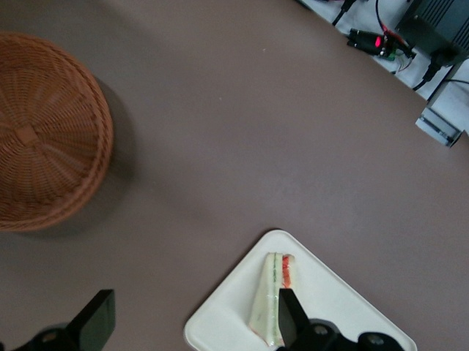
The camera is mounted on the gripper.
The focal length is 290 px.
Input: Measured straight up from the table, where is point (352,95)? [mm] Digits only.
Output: 0
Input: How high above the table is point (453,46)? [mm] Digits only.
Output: 57
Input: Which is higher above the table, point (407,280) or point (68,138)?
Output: point (68,138)
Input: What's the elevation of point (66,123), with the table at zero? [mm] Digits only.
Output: 26
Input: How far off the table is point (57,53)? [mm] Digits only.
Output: 56
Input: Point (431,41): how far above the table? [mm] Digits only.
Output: 40
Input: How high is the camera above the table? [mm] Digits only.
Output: 495
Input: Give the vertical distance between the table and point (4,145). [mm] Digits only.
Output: 24
